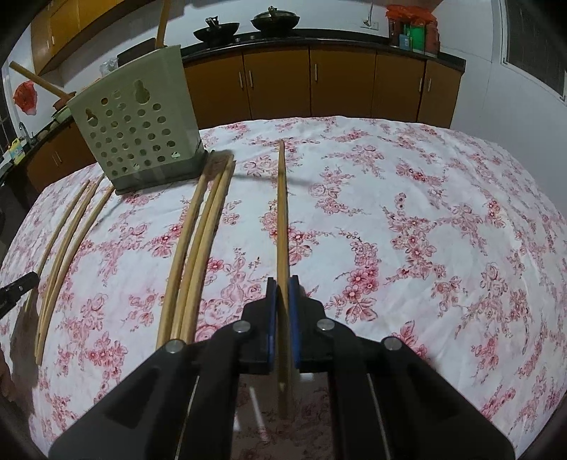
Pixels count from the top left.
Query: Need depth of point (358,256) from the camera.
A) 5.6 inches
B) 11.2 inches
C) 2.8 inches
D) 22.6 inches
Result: A) 5.6 inches
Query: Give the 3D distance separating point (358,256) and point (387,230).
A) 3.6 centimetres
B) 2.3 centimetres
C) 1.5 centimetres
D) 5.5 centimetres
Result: A) 3.6 centimetres
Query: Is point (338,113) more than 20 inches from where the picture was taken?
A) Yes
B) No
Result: A) Yes
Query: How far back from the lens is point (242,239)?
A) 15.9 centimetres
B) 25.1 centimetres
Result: A) 15.9 centimetres
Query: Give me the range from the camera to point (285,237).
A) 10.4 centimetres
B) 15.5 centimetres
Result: B) 15.5 centimetres
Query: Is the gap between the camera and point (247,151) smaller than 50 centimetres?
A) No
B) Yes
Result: B) Yes
